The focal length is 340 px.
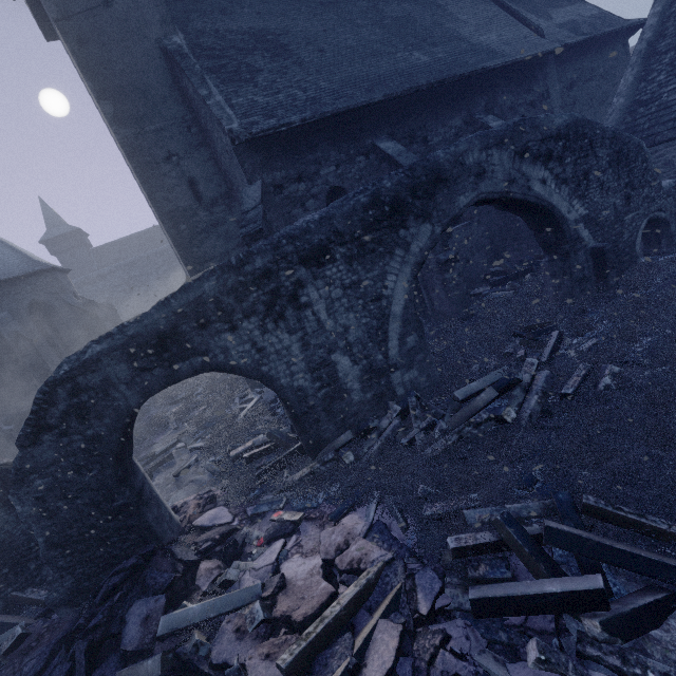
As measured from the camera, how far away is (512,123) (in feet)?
24.1

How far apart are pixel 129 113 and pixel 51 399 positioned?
30.2 feet

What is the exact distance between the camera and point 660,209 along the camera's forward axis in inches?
360

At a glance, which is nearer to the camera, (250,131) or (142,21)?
(250,131)

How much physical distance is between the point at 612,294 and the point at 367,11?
13.1m

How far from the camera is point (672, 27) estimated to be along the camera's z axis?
11.9 m

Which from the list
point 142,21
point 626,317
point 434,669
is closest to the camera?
point 434,669

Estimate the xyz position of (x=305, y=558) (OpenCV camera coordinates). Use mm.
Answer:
(-481, 3291, 5051)

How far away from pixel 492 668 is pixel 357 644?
1.27 meters

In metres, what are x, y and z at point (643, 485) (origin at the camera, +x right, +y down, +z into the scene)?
(3.53, 1.70, 3.90)

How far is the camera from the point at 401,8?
42.3 ft

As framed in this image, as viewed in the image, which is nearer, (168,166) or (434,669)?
(434,669)

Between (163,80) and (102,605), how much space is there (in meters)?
13.0

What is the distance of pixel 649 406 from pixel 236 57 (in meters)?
13.5

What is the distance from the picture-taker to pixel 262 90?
32.3 ft

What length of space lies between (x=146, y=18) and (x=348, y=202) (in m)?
9.67

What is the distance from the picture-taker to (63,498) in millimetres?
5359

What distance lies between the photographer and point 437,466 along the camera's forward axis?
204 inches

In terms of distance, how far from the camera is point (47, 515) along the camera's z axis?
5.32 meters

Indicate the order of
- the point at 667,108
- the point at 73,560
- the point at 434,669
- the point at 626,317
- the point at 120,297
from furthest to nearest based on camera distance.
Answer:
the point at 120,297 > the point at 667,108 > the point at 626,317 > the point at 73,560 > the point at 434,669

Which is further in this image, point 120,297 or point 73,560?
point 120,297

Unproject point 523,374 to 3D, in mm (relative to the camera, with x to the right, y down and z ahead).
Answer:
(3486, 685, 6355)

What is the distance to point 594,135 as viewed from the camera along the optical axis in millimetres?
7875
